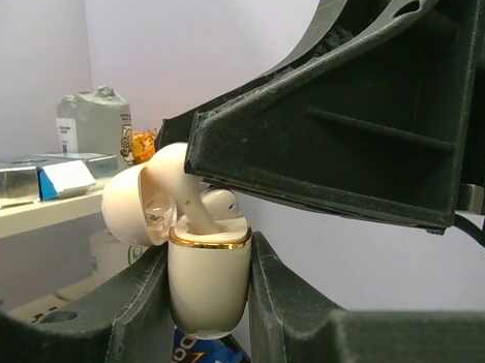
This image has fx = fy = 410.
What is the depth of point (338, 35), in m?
0.154
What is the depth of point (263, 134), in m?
0.104
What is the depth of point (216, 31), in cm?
74.3
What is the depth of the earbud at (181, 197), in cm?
11.1
